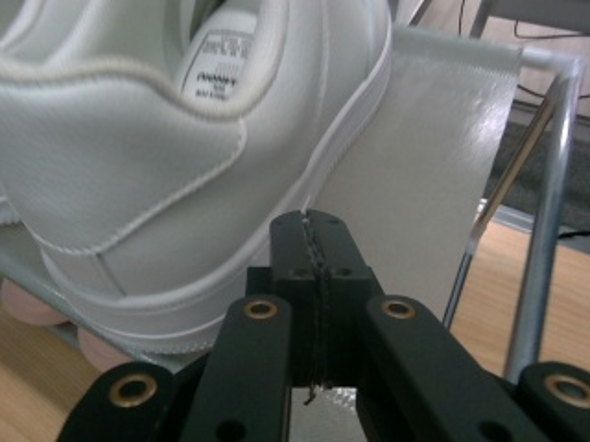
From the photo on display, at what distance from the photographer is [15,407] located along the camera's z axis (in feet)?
0.996

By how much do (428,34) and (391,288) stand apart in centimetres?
19.2

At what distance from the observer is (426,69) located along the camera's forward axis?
254mm

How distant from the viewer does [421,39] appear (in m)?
0.268

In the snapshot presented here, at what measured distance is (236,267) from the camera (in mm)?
109

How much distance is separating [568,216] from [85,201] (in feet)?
4.618

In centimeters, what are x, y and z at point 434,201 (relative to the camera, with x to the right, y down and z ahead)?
(6.4, -0.9, 19.0)

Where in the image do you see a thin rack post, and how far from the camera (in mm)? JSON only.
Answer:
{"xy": [537, 229], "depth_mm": 176}

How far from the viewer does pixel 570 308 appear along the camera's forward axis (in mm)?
356

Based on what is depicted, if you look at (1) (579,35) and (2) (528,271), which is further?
(1) (579,35)

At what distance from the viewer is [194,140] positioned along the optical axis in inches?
3.77

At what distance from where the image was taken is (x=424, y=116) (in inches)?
8.92

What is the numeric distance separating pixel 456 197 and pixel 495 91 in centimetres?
8.9

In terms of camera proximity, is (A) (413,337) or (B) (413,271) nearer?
(A) (413,337)

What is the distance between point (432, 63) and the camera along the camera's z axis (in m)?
0.257

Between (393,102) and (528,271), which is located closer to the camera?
(528,271)

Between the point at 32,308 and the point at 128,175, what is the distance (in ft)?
0.993

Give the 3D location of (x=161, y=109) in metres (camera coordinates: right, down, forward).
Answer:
(-0.030, -0.025, 0.087)
